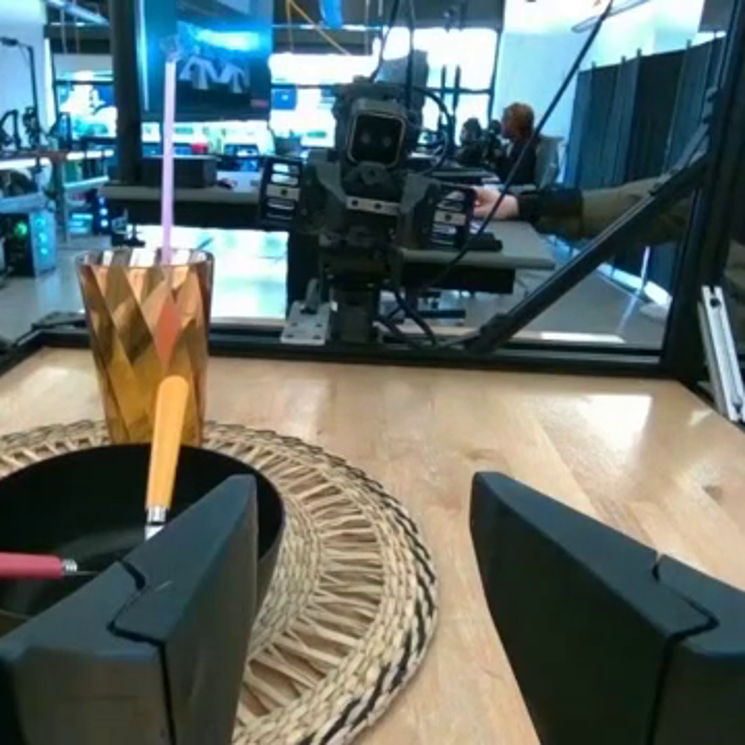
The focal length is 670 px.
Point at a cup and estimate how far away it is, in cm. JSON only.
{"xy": [147, 288], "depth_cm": 41.4}
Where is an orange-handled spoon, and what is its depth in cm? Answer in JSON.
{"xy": [174, 390], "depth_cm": 41.7}
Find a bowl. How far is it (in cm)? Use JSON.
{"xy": [65, 508], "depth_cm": 38.0}
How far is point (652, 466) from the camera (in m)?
0.54
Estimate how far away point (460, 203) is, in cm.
58.5
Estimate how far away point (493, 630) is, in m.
0.35
